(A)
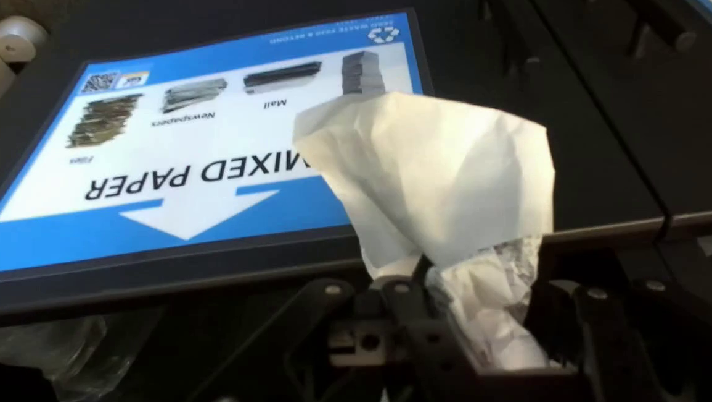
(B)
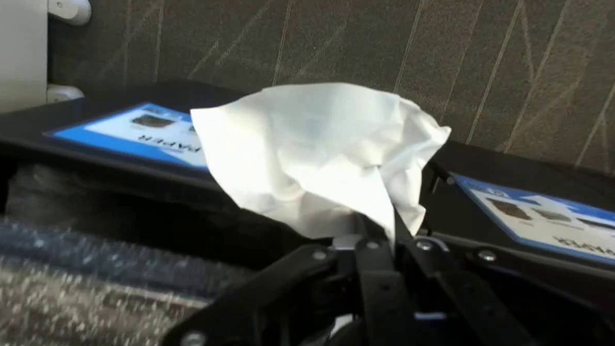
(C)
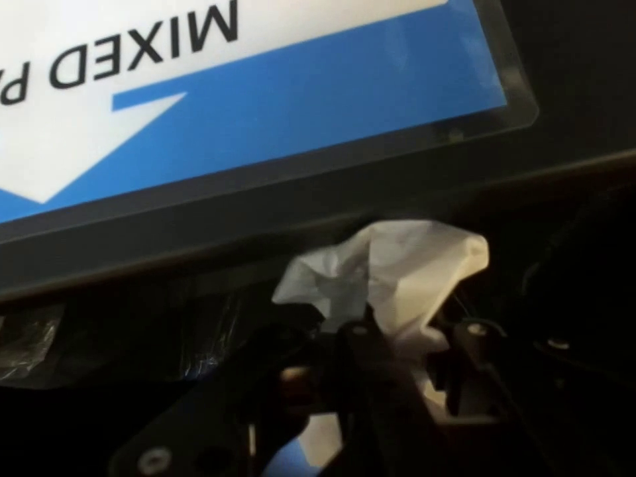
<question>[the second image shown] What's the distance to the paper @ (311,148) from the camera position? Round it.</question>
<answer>approx. 15 centimeters</answer>
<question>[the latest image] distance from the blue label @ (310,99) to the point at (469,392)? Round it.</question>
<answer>approx. 9 centimeters</answer>
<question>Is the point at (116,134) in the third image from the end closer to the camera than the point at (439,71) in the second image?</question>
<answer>yep</answer>
